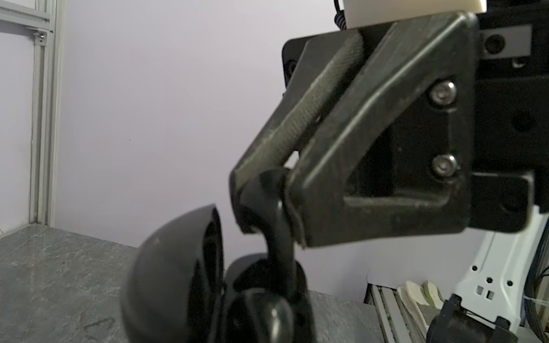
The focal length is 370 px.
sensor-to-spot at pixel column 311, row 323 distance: 7 centimetres
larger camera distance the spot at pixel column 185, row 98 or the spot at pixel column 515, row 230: the spot at pixel column 185, row 98
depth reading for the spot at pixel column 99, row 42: 73 centimetres
